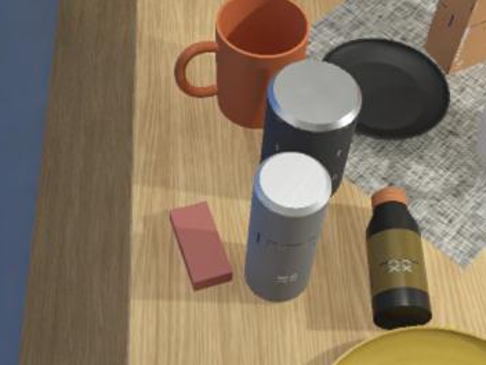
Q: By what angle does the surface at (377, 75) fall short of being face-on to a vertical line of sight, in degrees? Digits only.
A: 0
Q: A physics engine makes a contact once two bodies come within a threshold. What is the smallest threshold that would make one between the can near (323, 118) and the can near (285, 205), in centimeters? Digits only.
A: 4.1
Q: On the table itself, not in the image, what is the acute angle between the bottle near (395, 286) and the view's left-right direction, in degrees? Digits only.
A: 89
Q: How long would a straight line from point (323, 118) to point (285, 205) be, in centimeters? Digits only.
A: 10.4
